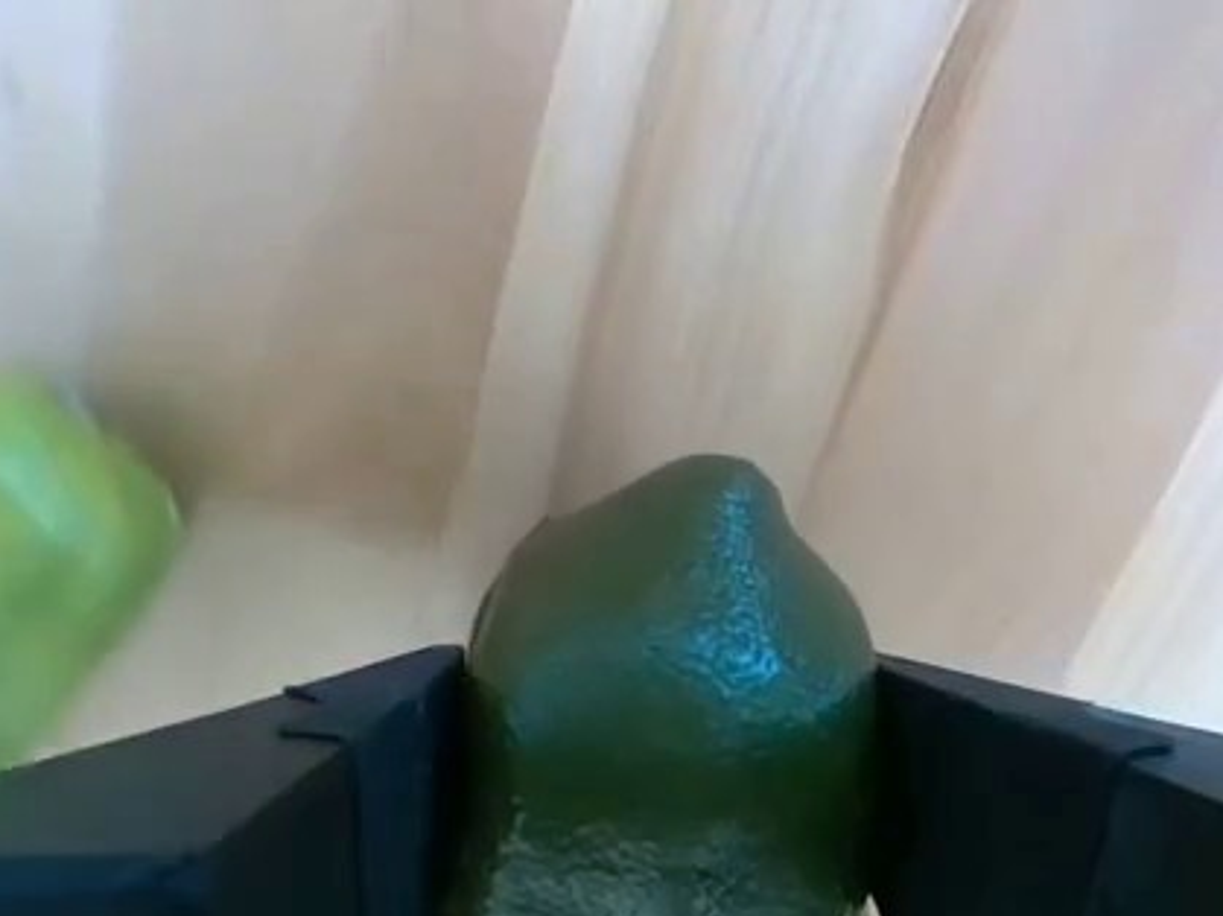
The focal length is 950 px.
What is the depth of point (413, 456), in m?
0.124
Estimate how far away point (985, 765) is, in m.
0.078
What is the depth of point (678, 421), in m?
0.123
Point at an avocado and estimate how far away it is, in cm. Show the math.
Location: (652, 908)
Edges: (466, 747), (872, 764)
Apparent span = √((872 − 466)² + (764 − 747)²) = 406 px
Actual span ≈ 4.0 cm
Depth = focal length × actual span ÷ apparent span = 950 × 4.0 ÷ 406 = 9.4 cm
